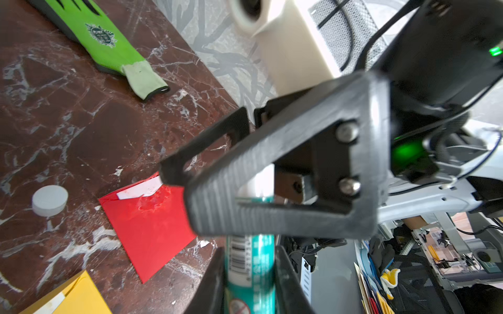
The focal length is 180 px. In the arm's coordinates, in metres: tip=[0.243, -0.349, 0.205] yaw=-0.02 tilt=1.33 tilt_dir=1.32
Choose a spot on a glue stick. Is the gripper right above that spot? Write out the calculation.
Glue stick: pixel (251, 261)
Going straight down, the gripper lands at: (250, 255)
Error right in the image ~ -0.021 m
Error up in the image ~ -0.010 m
Image right, in the arm's axes = (cos(yaw), sin(yaw)) = (cos(-0.02), sin(-0.02)) = (1.000, -0.020)
Image up, in the arm's axes = (-sin(yaw), cos(yaw)) = (0.020, 1.000)
Move = error right * image right + error up * image up = -0.021 * (1.000, -0.020) + (-0.010) * (0.020, 1.000) = (-0.021, -0.010) m
Target = tip + move = (0.243, -0.349) + (-0.021, -0.010) = (0.222, -0.359) m
Length of the move = sqrt((-0.021)**2 + (-0.010)**2) = 0.023 m
Lined up (within 0.02 m)? 0.023 >= 0.02, so no
